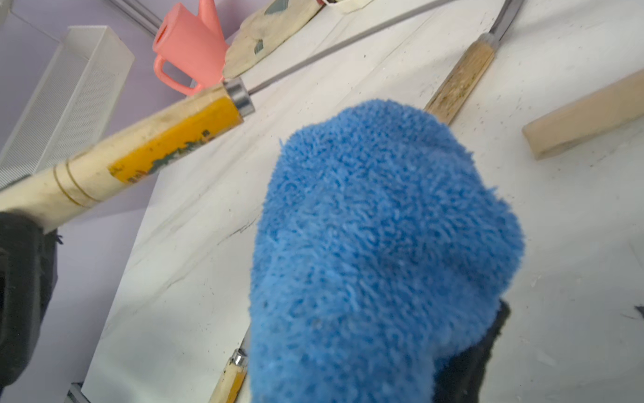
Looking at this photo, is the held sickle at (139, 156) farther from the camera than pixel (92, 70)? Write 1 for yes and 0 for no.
0
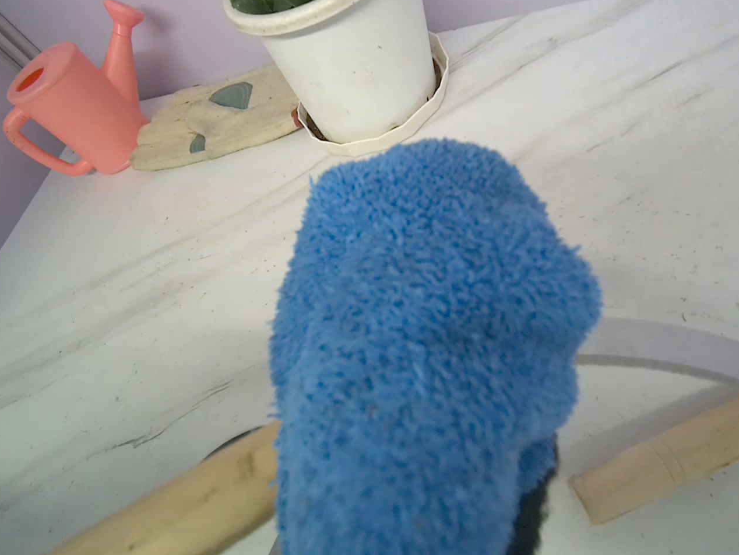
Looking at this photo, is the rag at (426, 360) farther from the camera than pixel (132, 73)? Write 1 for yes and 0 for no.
0
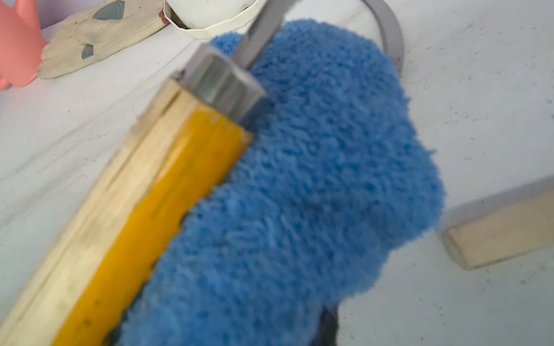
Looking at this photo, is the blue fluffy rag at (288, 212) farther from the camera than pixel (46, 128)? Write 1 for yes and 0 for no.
0
